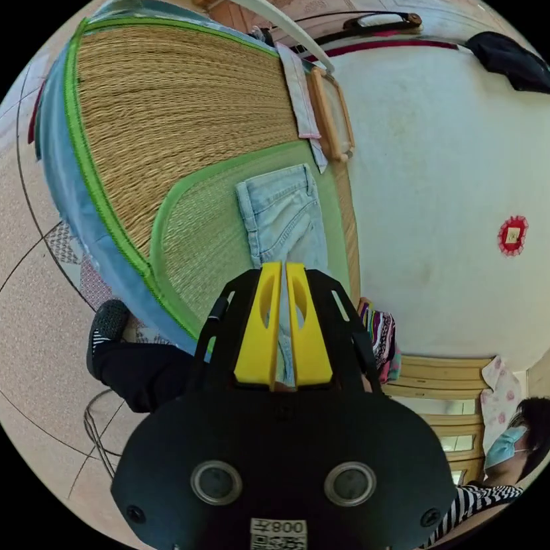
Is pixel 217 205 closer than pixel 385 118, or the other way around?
pixel 217 205

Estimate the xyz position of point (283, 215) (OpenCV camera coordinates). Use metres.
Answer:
(0.017, -0.119, 0.363)

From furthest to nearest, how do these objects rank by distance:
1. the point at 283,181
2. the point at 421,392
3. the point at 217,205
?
the point at 421,392
the point at 283,181
the point at 217,205

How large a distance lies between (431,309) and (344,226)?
1134 millimetres

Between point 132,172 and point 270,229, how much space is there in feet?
0.740

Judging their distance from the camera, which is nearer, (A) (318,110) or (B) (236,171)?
(B) (236,171)

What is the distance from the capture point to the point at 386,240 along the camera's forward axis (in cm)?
104.1

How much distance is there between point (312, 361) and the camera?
0.067 meters

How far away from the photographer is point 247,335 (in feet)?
0.253

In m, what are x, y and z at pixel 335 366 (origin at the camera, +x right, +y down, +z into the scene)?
(0.023, 0.035, 0.064)

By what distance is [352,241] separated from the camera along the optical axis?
101.0cm

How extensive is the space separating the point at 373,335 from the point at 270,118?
4.491 ft

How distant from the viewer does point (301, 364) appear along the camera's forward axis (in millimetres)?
66

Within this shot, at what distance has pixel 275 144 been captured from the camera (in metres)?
0.356

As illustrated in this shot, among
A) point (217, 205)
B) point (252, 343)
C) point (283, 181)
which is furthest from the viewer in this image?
point (283, 181)

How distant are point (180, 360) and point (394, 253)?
1.261 meters

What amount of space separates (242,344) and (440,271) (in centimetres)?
144.1

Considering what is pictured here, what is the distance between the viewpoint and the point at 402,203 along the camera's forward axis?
847 mm

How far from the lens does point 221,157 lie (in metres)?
0.242

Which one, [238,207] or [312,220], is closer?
[238,207]

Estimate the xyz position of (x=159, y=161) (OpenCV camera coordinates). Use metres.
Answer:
(-0.132, -0.127, 0.165)

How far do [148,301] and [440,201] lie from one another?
1.239m

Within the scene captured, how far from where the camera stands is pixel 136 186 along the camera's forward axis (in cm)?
14.9
